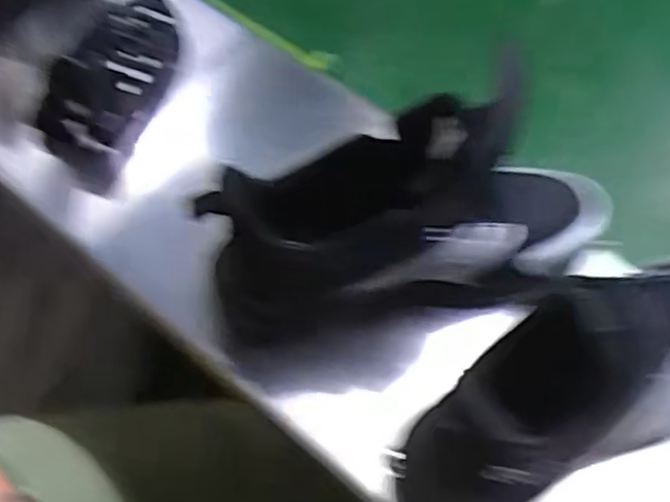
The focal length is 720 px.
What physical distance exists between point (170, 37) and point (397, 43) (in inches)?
9.84

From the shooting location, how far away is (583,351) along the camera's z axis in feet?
1.115

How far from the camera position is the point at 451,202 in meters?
0.390

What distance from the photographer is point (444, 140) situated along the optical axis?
15.42 inches

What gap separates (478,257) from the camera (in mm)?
433

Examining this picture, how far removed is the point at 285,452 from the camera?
0.675m

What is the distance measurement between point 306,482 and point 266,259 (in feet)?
1.101

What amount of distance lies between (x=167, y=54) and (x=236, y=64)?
55 millimetres

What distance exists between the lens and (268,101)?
58.0 cm

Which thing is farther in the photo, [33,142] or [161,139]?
[161,139]

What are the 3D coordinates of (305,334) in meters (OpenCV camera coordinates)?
(-0.019, 0.053, 0.452)

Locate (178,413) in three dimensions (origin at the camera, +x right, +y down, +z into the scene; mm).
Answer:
(-148, 153, 677)

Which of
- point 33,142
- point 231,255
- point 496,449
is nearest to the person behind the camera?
point 496,449

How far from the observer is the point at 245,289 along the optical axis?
0.437 metres

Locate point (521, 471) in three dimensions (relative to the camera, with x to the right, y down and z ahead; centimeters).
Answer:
(9.0, 10.7, 34.9)

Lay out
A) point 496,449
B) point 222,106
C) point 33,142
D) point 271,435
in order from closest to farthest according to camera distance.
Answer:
point 496,449, point 33,142, point 222,106, point 271,435

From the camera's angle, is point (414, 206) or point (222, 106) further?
point (222, 106)

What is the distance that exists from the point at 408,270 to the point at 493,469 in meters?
0.128

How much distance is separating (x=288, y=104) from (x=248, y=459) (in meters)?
0.336

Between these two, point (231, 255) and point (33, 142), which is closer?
point (231, 255)

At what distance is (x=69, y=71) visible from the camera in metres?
0.525

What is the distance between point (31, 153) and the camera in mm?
524

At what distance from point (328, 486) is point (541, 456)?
0.364 meters
